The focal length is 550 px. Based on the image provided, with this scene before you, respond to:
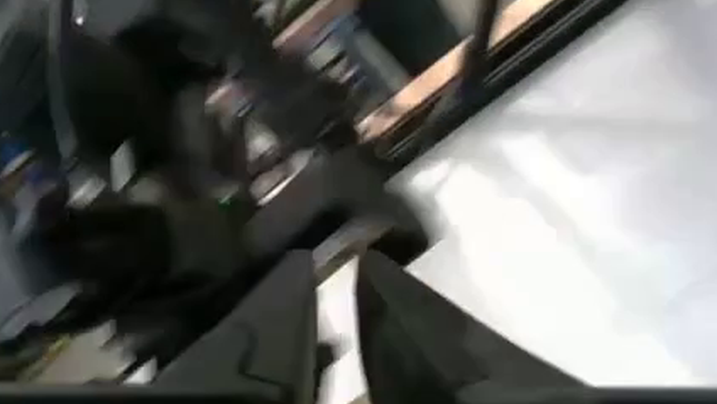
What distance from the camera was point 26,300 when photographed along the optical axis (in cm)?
16.4

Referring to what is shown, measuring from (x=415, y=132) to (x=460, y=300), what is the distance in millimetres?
252

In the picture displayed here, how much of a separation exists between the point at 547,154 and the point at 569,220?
0.092m

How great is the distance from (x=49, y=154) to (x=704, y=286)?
34.9cm

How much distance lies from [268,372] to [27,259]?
14.2 centimetres

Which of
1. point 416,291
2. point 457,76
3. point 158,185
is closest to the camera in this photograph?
point 416,291

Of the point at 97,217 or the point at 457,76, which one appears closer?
the point at 97,217

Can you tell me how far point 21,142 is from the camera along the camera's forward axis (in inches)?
7.58

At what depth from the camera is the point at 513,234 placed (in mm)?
463

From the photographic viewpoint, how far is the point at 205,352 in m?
0.064

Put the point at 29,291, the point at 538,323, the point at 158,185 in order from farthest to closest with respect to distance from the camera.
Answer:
the point at 538,323 > the point at 158,185 > the point at 29,291

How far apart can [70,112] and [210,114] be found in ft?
0.261

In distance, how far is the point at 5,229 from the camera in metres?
0.166

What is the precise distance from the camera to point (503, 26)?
0.702 metres

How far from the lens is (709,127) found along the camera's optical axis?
0.424 metres

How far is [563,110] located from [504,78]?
0.110m

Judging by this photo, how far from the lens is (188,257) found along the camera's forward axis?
19.9cm

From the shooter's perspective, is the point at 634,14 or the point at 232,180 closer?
the point at 232,180

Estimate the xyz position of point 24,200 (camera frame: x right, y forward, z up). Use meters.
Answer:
(-0.109, 0.166, 0.000)

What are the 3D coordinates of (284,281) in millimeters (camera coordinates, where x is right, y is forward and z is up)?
(-12, 88, -13)

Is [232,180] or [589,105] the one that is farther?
[589,105]

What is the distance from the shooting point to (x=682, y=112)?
45.0cm

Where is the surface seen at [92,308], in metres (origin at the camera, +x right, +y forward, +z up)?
(-0.094, 0.185, -0.038)
